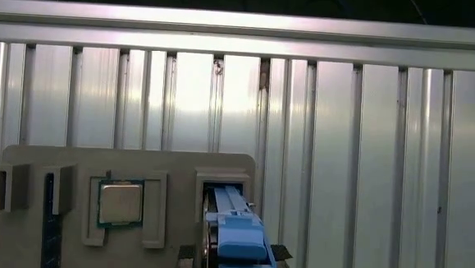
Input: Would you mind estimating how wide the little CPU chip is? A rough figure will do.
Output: 3 cm
